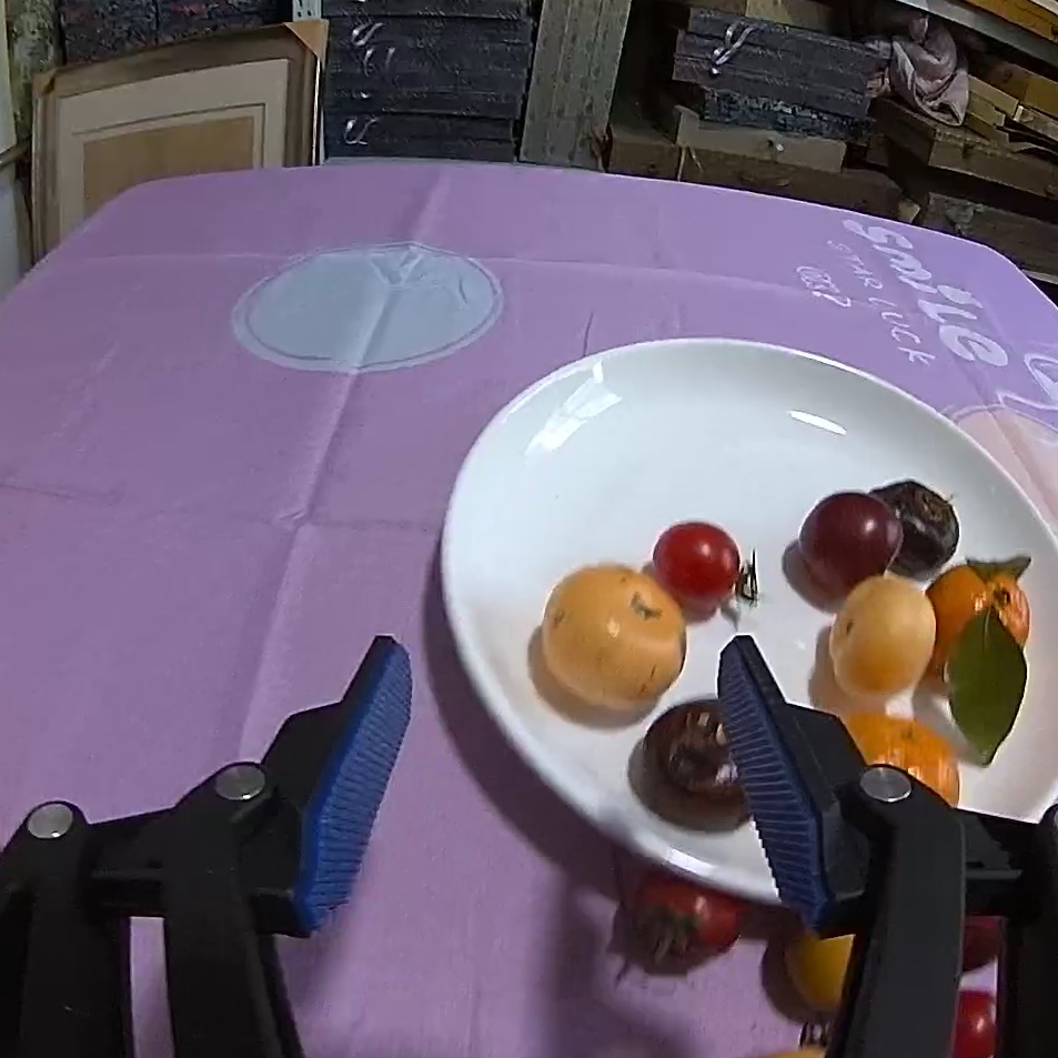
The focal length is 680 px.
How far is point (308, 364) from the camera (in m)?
0.343
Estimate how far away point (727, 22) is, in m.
1.034
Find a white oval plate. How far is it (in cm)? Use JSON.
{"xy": [640, 439], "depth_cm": 29.9}
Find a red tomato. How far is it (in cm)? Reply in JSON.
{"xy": [695, 560], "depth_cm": 22.8}
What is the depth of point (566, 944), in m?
0.161
